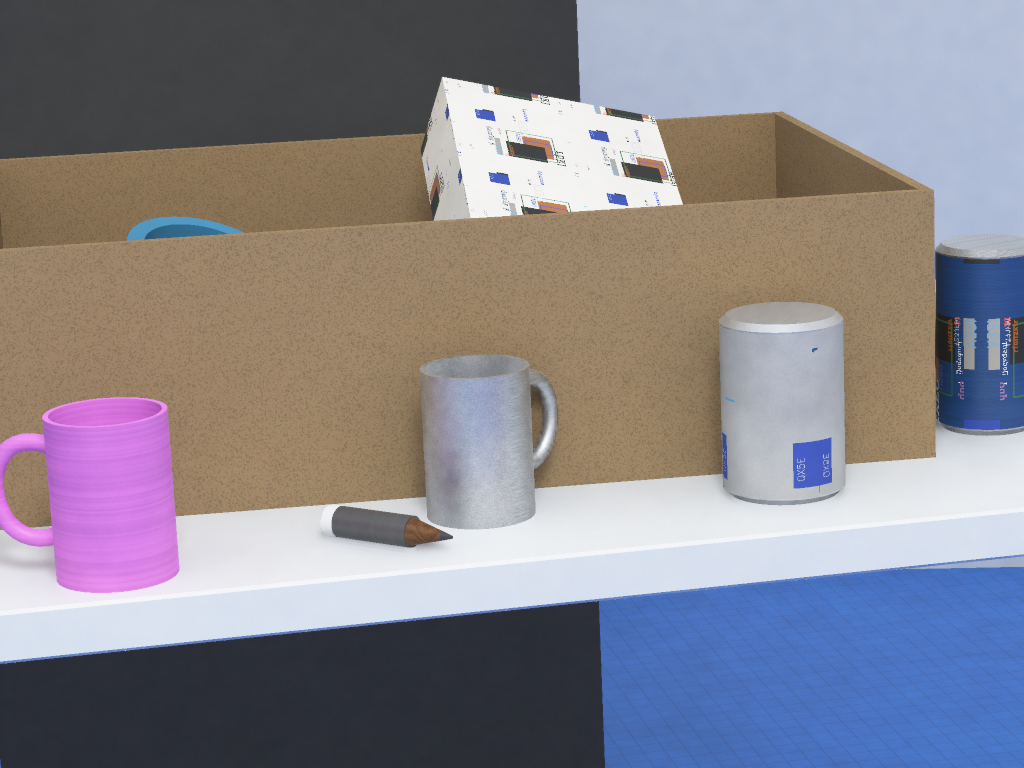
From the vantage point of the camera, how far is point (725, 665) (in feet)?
12.50

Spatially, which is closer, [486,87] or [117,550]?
[117,550]

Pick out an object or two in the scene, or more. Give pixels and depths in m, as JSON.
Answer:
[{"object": "marker", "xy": [378, 526], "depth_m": 1.498}, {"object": "can", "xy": [980, 334], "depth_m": 1.668}]

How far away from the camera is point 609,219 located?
62.14 inches

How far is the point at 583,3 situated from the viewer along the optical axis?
13.279 feet

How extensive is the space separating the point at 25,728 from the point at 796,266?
183.6 cm

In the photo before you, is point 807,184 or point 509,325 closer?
point 509,325

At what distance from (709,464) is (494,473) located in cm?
16.6

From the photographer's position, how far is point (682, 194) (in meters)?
1.98

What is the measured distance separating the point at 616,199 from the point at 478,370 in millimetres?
243

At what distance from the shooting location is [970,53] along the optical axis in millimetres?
4024

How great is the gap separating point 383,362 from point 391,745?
1.78 meters

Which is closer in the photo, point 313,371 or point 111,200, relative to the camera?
point 313,371

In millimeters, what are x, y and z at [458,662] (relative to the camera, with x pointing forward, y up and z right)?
(3286, -351, -68)

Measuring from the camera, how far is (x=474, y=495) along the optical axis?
4.999ft

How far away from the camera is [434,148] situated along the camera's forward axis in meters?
1.82

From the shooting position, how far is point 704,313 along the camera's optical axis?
5.247ft

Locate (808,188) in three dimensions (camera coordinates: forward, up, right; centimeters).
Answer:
(189.0, 14.2, 21.5)
